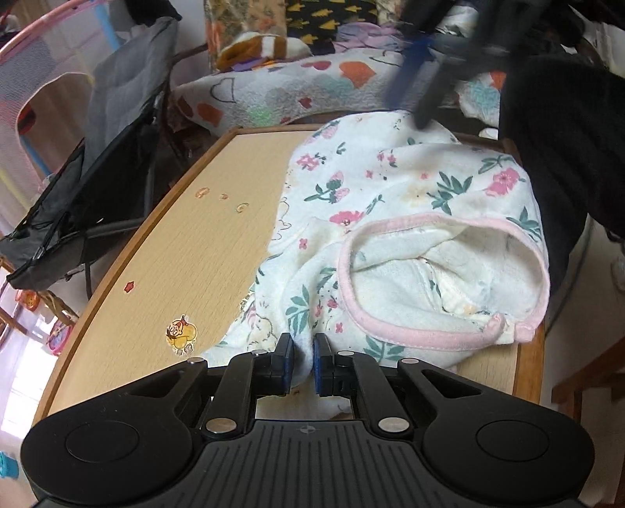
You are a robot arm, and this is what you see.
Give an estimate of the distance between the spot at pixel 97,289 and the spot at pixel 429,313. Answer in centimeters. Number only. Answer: 32.2
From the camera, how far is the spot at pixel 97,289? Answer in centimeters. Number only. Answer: 26.5
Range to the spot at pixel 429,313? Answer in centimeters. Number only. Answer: 14.2
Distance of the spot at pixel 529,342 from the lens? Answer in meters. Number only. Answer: 0.135
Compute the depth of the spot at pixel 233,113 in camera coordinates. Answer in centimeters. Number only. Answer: 93.5
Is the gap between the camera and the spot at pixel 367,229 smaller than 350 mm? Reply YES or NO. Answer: YES.
